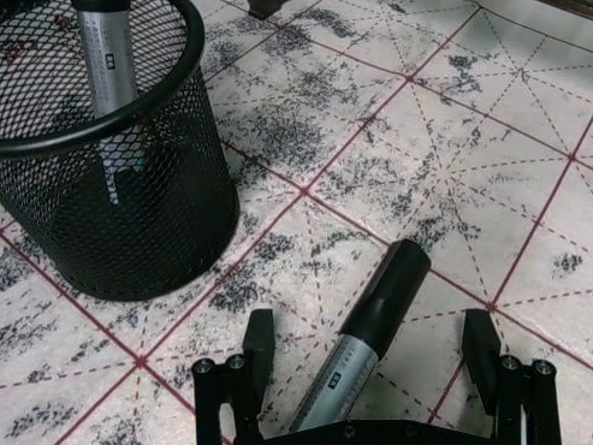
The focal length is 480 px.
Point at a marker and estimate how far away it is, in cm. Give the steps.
Position in the image: (369, 327)
Edge pixels: (341, 331), (383, 354)
Apparent size = √((383 − 341)² + (354 − 331)²) = 48 px
Real size ≈ 1.7 cm
Depth = focal length × real size / apparent size = 480 × 1.7 / 48 = 17.0 cm
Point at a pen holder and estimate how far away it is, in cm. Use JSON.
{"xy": [43, 167], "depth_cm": 13.1}
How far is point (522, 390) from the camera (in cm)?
13.1
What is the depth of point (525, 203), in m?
0.23
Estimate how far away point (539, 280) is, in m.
0.20
